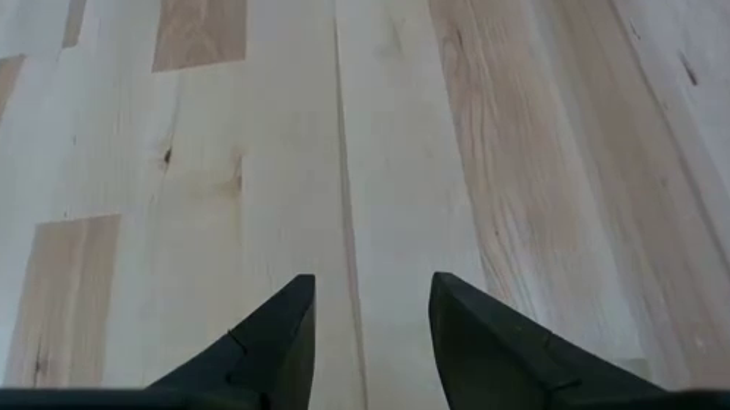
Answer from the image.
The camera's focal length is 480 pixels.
* **the surface at (365, 394) depth estimate (m):** 0.15
* **the surface at (504, 309) depth (from camera) (m):** 0.09
* **estimated 3D distance, the surface at (365, 394) to the surface at (504, 309) (m):** 0.08
* **Euclidean distance the surface at (134, 148) to the surface at (653, 50) (m):** 0.22
* **dist the surface at (112, 284) to the surface at (481, 233) (m):** 0.14
* **the surface at (134, 233) depth value (m):** 0.18
